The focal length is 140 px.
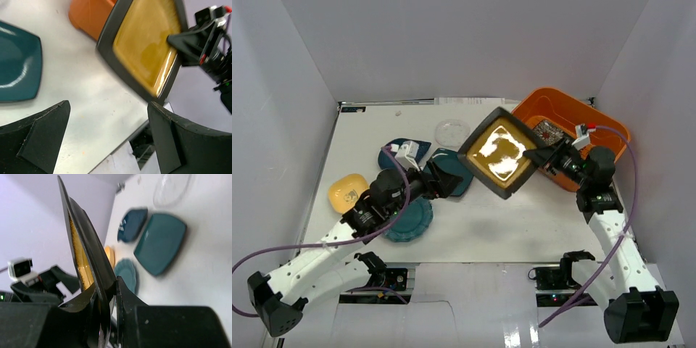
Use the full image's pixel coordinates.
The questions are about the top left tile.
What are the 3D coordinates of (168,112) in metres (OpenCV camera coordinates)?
(0.041, 0.018, 0.106)

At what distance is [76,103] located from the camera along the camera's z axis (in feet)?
1.33

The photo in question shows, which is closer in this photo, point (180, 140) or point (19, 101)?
point (180, 140)

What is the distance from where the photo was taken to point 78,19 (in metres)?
0.45

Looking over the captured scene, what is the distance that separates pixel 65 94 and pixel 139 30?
0.887 feet

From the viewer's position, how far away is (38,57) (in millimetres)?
348

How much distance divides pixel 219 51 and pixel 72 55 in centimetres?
38.8

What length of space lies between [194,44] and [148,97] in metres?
0.16

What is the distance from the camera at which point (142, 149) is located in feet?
1.73

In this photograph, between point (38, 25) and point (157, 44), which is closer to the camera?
point (157, 44)

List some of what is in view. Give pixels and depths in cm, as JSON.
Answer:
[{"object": "amber plate", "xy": [145, 47], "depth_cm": 22.3}]

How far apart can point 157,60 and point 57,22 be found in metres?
0.35

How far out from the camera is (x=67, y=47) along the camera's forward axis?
43.9 cm

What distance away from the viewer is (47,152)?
0.10m

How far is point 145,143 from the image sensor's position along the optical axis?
1.779 feet

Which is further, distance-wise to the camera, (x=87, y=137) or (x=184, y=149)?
(x=87, y=137)

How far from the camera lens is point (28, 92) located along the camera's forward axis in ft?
1.02

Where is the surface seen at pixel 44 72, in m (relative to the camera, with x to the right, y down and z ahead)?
(-0.179, -0.040, 0.368)
